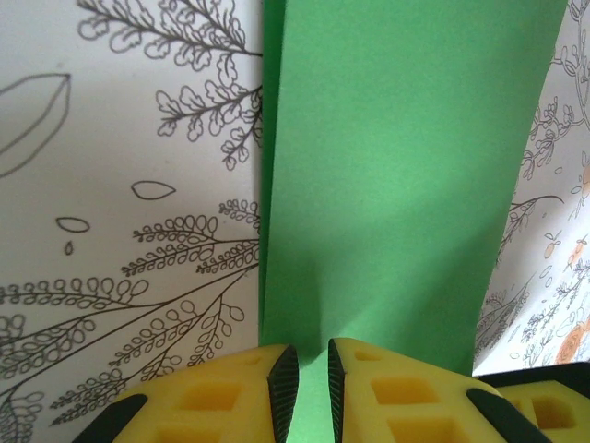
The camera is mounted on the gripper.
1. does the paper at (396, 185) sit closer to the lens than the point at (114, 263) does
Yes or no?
no
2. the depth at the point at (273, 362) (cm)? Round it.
roughly 8 cm
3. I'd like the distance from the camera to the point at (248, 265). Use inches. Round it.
roughly 3 in
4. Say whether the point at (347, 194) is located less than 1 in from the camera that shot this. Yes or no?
no
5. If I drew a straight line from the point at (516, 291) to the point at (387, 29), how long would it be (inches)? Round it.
roughly 5 in
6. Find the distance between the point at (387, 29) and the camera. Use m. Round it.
roughly 0.08 m
